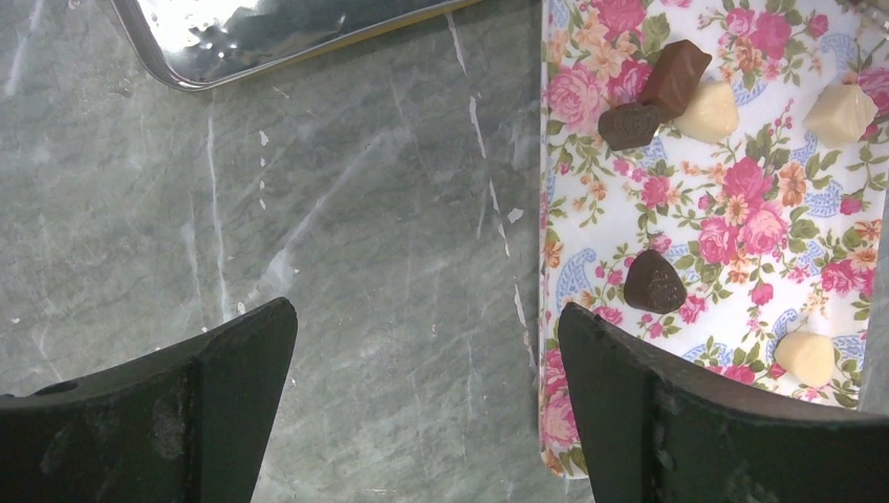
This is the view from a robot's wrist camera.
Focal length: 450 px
Which way should the gripper move sideways to bump into the brown bar at [676, 75], left or right, from the camera's view?
Right.

Were the photo printed and hung upside down on a wall, which of the dark heart at [654, 281] or the brown bar at [676, 75] would be seen nearer the floor?
The brown bar.

If the image is read out row by row starting from the top, is the dark heart at [654, 281] reached after the brown bar at [676, 75]?
Yes.

To centre the dark heart at [654, 281] in a zoomed-in view, which direction should the view window pan, right or left?
Right.

With x growing to the right, is centre_x minus the dark heart at [654, 281]'s x less than zero?
Yes.

